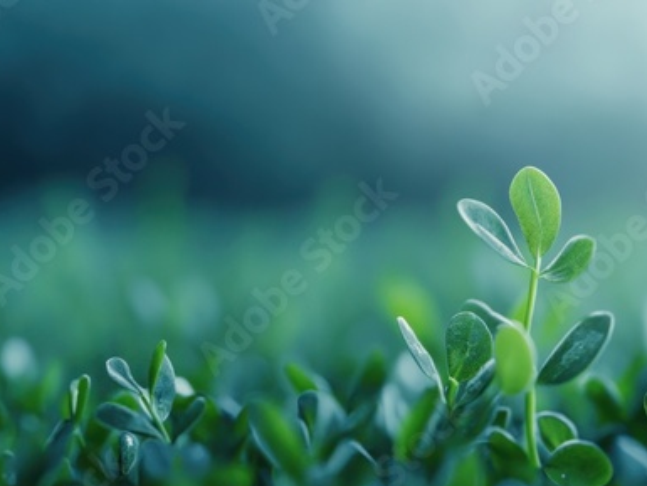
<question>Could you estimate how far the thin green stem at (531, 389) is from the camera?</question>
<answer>About 31.0 cm.</answer>
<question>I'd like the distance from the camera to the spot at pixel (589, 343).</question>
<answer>About 31.4 cm.</answer>
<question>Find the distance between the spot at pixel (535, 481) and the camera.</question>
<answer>About 32.0 cm.</answer>
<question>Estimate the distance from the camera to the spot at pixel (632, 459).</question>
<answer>About 32.9 cm.</answer>
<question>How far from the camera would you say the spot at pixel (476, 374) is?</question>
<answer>About 32.3 cm.</answer>
